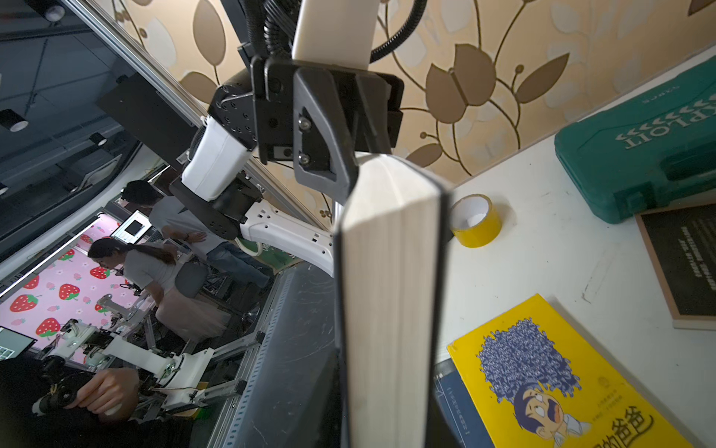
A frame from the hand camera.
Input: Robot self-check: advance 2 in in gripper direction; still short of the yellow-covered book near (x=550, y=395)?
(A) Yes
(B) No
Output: A
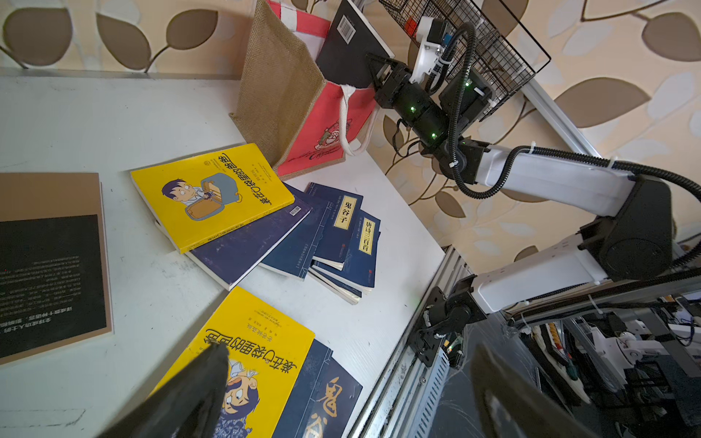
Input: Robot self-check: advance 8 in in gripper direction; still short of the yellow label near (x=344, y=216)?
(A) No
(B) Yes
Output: B
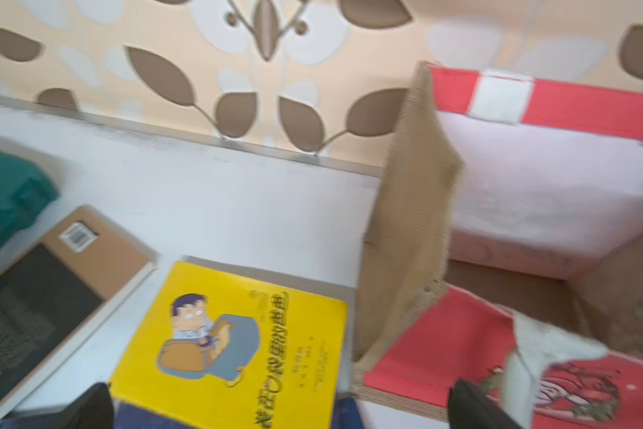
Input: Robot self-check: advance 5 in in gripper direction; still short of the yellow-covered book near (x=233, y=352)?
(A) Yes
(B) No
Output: A
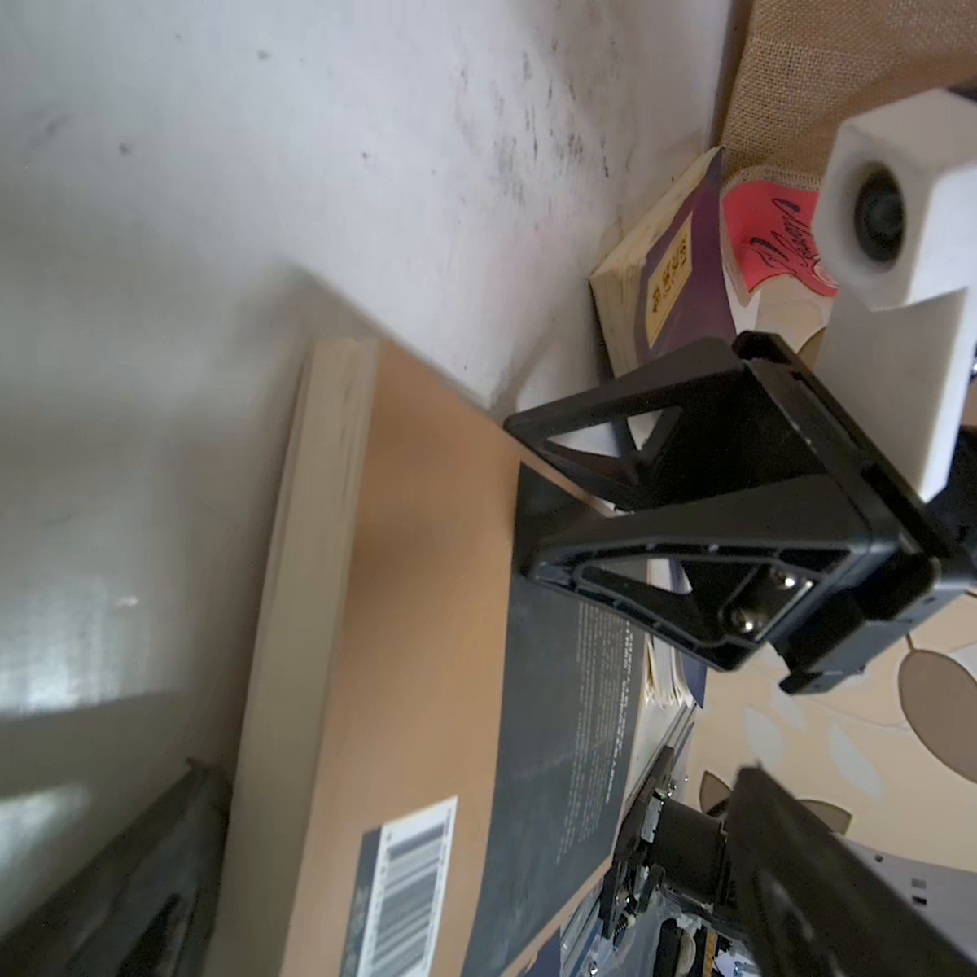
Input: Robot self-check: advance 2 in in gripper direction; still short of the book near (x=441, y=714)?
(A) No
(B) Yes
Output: A
